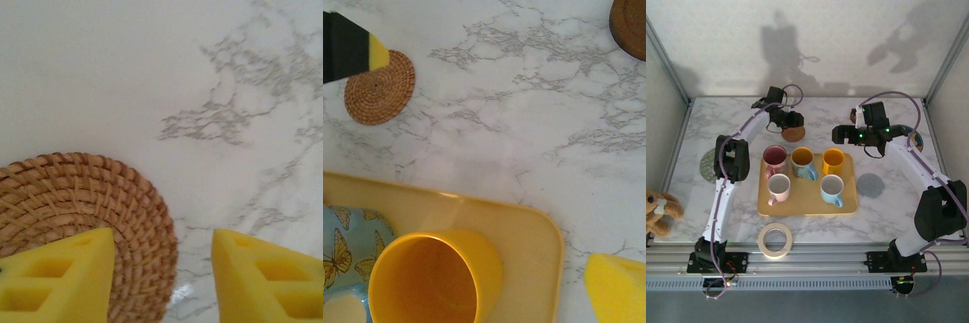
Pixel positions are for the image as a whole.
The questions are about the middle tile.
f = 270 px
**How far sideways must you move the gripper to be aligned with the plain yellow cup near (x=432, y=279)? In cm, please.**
Best guess: 2.1 cm to the left.

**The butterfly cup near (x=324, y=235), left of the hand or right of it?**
Confirmed: left.

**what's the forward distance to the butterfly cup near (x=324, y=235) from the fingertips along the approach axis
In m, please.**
It's 0.087 m.

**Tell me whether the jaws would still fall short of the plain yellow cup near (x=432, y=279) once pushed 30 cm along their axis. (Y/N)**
N

